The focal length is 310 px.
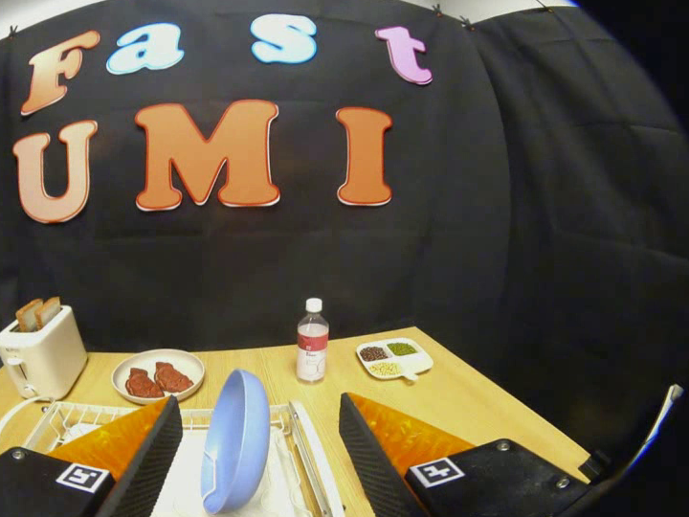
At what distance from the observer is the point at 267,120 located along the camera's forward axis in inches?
26.23

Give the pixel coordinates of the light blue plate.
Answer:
(236, 439)

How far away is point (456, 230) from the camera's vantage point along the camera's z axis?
0.894 meters

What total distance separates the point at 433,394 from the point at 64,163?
3.393 ft

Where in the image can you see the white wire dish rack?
[320,475]

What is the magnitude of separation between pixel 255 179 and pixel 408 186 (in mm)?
407

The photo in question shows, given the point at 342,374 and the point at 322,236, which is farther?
the point at 322,236

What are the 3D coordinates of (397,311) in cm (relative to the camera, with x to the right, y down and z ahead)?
(16.2, 17.4, 90.5)

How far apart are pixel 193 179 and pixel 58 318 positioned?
46.5cm

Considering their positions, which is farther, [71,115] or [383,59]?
[383,59]

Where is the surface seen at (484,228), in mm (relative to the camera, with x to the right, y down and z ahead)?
(448, -108, 914)

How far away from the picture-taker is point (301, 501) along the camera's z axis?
0.273 metres

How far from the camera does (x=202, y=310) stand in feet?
2.345

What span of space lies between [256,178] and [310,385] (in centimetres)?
53.5

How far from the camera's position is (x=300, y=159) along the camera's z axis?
71.6 cm

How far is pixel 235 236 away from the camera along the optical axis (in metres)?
0.707

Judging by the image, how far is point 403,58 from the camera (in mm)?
745

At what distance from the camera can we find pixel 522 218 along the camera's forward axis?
2.884 feet

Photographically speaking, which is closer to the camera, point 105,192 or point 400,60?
point 105,192
